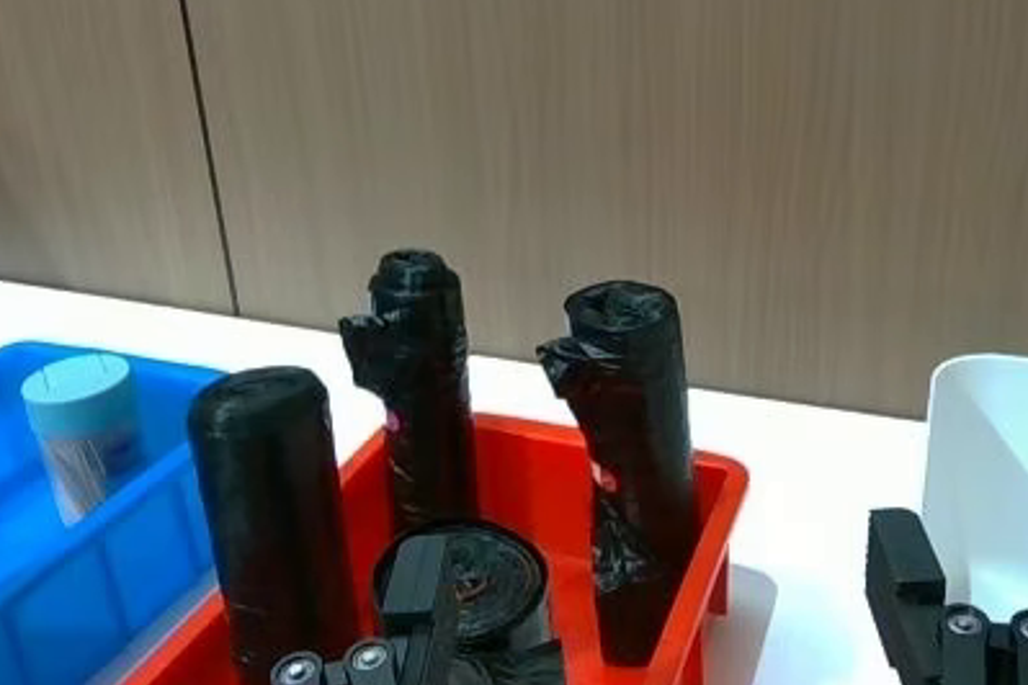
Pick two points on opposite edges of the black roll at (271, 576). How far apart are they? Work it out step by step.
True span ≈ 4.3 cm
Edges: (219, 584), (349, 566)
Apparent span = sqrt((349 - 219)^2 + (584 - 566)^2) = 131 px
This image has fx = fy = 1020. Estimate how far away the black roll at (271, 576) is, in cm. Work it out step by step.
Distance = focal length * true span / apparent span = 1020 * 4.3 / 131 = 33.5 cm
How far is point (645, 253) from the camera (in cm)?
65.0
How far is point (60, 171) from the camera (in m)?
0.78
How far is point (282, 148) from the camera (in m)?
0.71
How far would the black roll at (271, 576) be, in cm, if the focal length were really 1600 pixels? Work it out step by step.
Distance = focal length * true span / apparent span = 1600 * 4.3 / 131 = 52.5 cm
